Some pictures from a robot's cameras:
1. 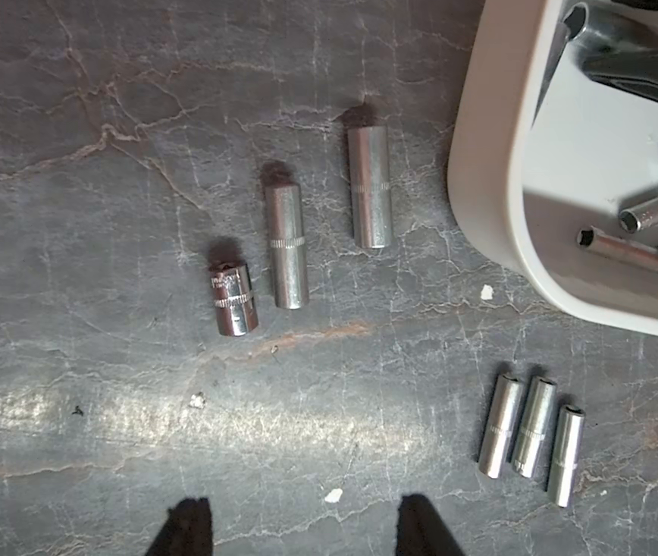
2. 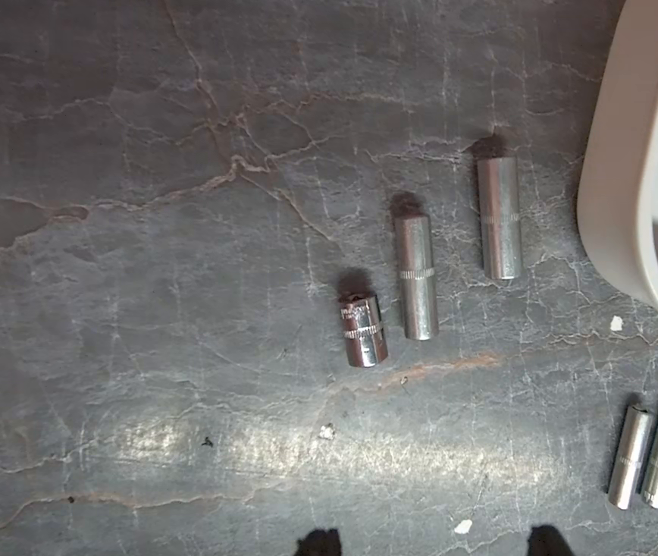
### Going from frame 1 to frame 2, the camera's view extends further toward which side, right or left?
Left.

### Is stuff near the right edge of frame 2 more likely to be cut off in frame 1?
No.

